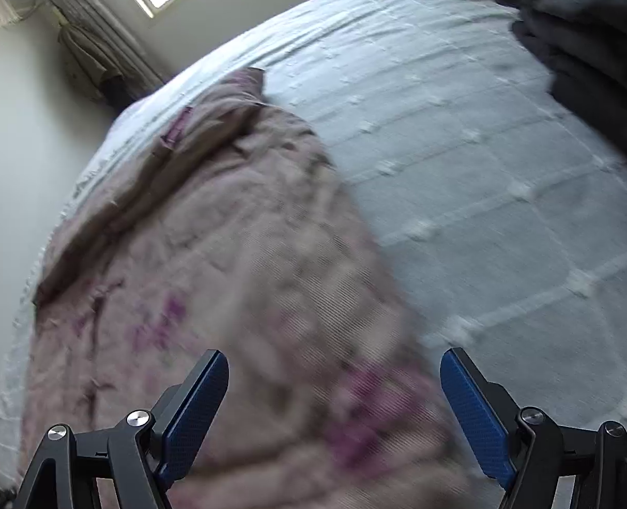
Q: Camera distance of point (412,47) (cm)? Round it.
A: about 37 cm
Q: Depth estimate for point (525,222), please. Give it in cm. Round it.
A: about 17 cm
Q: For this image, determine the depth of point (401,220). Give it in cm. Round it.
A: about 21 cm
Q: Looking at this photo, what's the depth of point (131,45) (cm)? Round it.
A: about 179 cm
Q: Is it the case that point (194,266) lies farther from the camera than point (134,122)? Write 1 for yes and 0 for no.
A: 0
Q: Based on this photo, what's the distance between point (412,47) and point (525,222) (cm)? Round it.
A: about 35 cm
Q: I want to know how far point (194,266) is from point (401,220). Give it in cm. Round it.
A: about 16 cm
Q: Point (184,368) is how far from the camera (cm)? Round it.
A: about 19 cm
